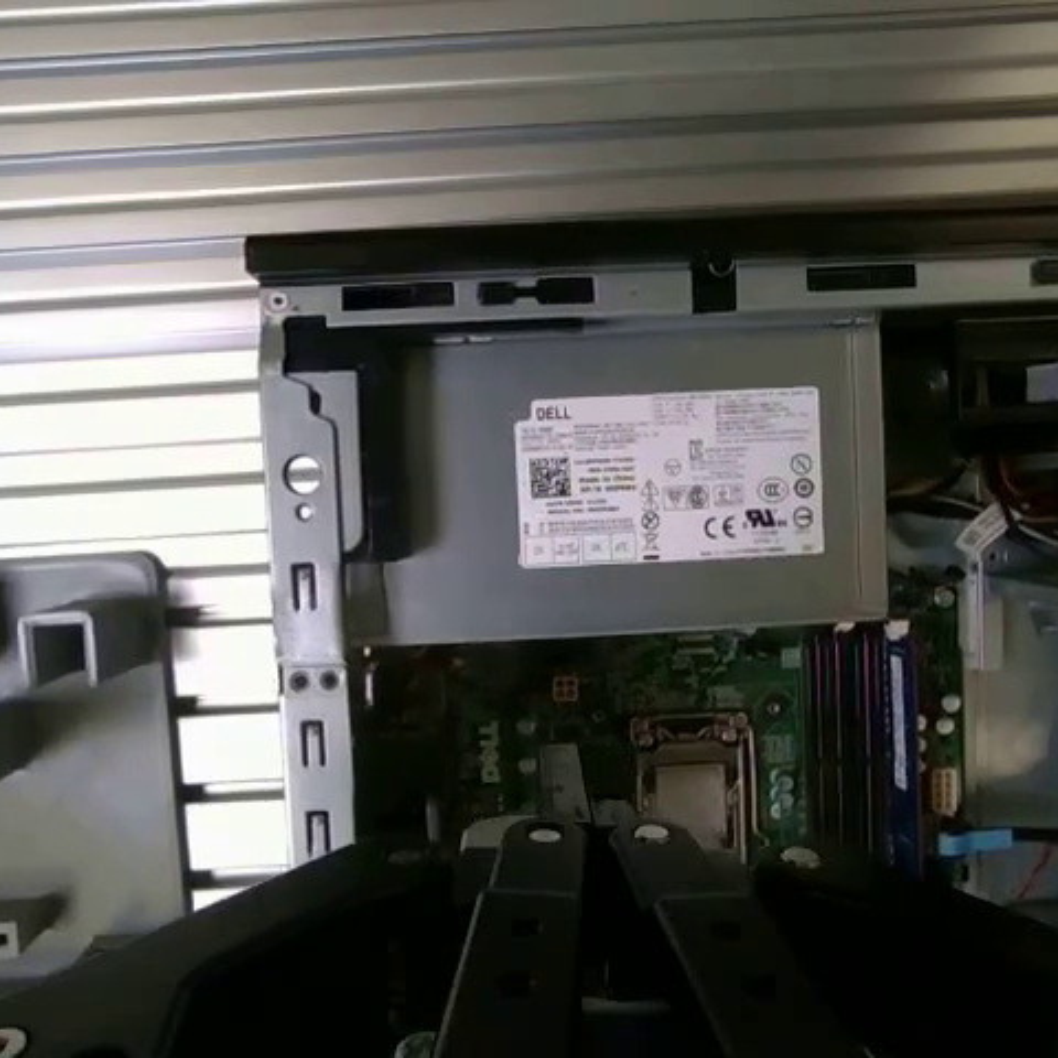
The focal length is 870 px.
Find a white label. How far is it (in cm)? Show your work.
Pixel: (655, 474)
Endpoints: (519, 484), (819, 470)
Size in pixels = √((819 - 519)² + (484 - 470)²) = 300 px
Actual size ≈ 7.7 cm
Depth = focal length · actual size / size in pixels = 870 · 7.7 / 300 = 22.3 cm
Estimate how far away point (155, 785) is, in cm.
37.9
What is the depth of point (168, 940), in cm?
9.3
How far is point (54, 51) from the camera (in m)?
0.366
